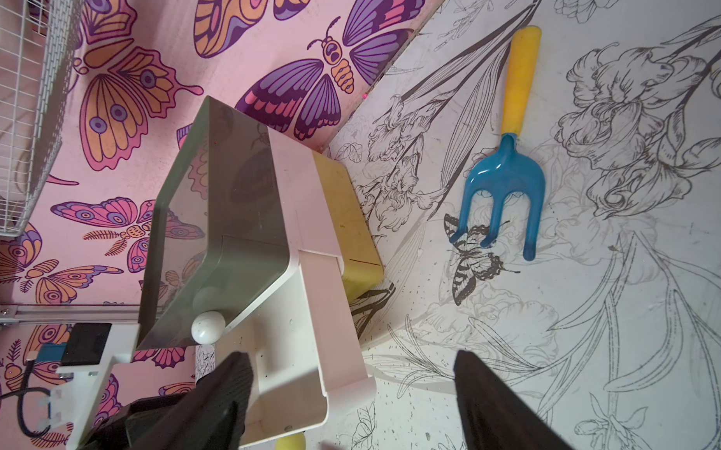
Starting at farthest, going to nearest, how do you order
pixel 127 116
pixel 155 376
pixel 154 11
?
1. pixel 155 376
2. pixel 127 116
3. pixel 154 11

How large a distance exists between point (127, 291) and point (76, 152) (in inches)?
16.44

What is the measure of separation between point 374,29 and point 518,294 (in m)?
0.39

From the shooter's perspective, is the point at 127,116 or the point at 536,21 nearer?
the point at 536,21

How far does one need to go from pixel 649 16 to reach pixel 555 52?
2.40 inches

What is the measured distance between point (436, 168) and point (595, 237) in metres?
0.16

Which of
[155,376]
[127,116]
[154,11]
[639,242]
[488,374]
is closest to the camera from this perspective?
[488,374]

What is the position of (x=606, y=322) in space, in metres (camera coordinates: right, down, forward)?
(0.183, 0.068, 0.205)

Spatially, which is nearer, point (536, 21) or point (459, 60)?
point (536, 21)

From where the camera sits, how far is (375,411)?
12.50 inches

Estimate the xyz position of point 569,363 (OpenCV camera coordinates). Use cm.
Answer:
(16.3, 10.1, 21.4)

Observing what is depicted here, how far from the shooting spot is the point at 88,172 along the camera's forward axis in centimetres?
41.3

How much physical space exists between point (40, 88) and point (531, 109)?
16.62 inches

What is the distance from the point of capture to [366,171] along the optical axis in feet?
1.32

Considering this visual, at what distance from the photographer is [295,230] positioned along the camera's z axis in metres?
0.26

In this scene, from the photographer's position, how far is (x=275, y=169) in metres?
0.29

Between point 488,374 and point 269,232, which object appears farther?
point 269,232

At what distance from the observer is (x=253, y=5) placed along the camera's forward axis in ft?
1.08

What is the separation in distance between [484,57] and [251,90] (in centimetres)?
33.1

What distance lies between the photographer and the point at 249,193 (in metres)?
0.24

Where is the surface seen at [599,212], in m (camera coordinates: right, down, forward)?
(0.192, -0.010, 0.218)

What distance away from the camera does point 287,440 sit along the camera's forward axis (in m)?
0.25

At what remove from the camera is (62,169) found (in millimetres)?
395
